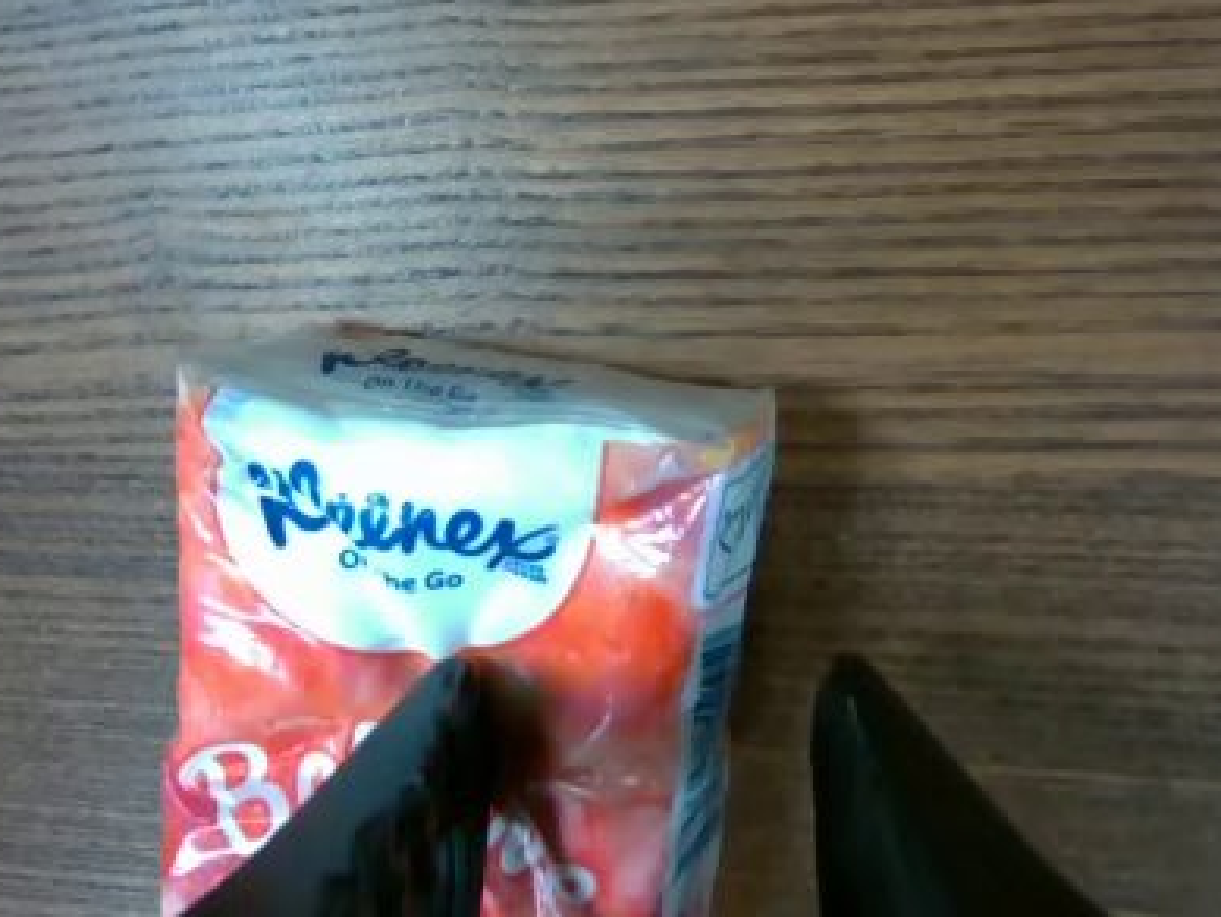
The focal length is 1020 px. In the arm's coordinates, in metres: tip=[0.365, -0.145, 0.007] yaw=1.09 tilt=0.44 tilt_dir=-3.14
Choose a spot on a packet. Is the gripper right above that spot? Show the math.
Packet: pixel (456, 497)
Going straight down, the gripper lands at: (648, 715)
Gap right in the picture ≈ -0.016 m
Gap up in the picture ≈ 0.021 m
Picture right, in the arm's axes = (cos(yaw), sin(yaw)) = (cos(1.09), sin(1.09)) = (0.462, 0.887)
Picture up, in the arm's axes = (-sin(yaw), cos(yaw)) = (-0.887, 0.462)
Move = gap right × picture right + gap up × picture up = -0.016 × (0.462, 0.887) + 0.021 × (-0.887, 0.462) = (-0.026, -0.004) m
Target = tip + move = (0.365, -0.145) + (-0.026, -0.004) = (0.339, -0.149) m
Distance to move = √((-0.026)² + (-0.004)²) = 0.026 m
Lined up (within 0.02 m)? 0.026 ≥ 0.02, so no
